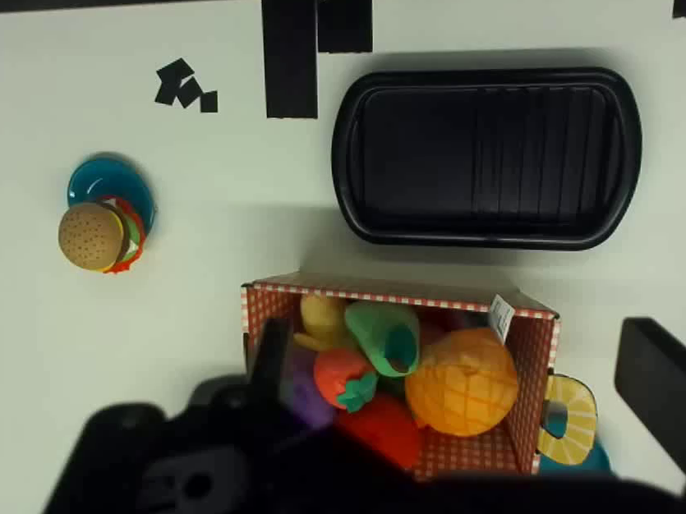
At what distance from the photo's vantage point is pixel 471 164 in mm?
543

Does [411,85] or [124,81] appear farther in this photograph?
[124,81]

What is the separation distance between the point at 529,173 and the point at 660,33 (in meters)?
0.148

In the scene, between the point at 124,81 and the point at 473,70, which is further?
the point at 124,81

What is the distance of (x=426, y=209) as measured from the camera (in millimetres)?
565

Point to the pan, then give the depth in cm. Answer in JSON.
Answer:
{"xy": [486, 161], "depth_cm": 54.0}

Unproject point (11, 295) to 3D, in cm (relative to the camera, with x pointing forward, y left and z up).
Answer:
(70.5, 39.2, -4.5)

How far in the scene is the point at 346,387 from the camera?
49.6 centimetres

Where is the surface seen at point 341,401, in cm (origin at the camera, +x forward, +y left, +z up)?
(50.1, 0.2, -12.0)

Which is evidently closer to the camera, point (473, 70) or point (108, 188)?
point (473, 70)

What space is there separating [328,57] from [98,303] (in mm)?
379

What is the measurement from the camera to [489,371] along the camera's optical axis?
0.475m

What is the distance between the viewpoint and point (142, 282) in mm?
665

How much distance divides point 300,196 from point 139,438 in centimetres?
50.4

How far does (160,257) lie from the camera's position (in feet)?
2.132

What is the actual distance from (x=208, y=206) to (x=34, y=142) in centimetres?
20.1

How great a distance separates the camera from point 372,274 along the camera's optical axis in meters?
0.607

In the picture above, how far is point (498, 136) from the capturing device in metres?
0.531
